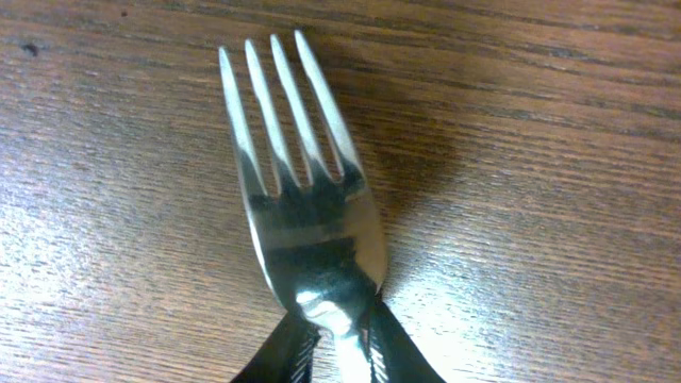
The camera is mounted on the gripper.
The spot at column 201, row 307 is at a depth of 4.0 inches.
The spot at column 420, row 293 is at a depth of 3.7 inches.
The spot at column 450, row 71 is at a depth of 3.1 inches.
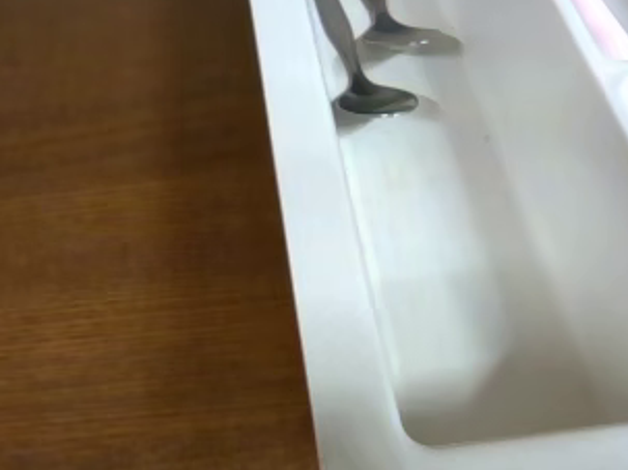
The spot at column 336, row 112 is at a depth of 10.1 inches.
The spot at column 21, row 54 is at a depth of 11.2 inches.
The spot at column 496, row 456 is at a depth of 5.5 inches.
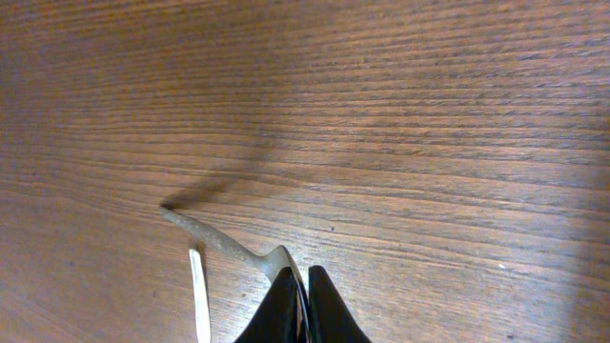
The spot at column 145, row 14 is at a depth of 5.5 inches.
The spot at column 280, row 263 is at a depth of 6.0 inches.
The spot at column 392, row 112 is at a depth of 4.3 inches.
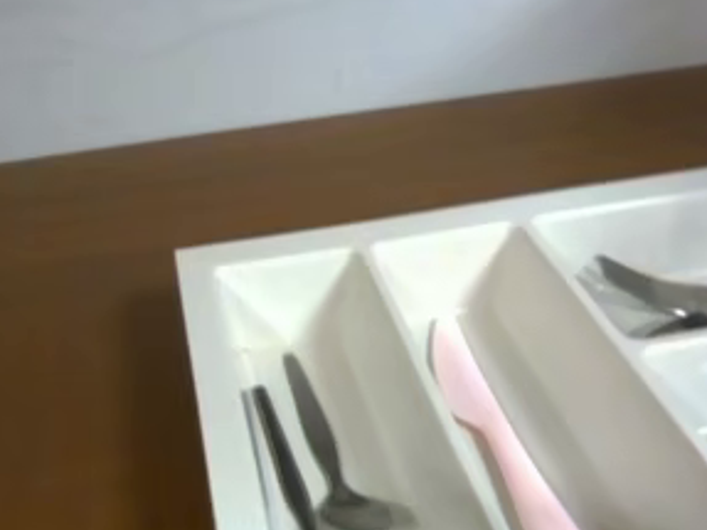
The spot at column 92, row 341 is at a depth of 16.4 inches.
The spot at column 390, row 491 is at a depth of 13.3 inches.
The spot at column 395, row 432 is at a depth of 14.1 inches.
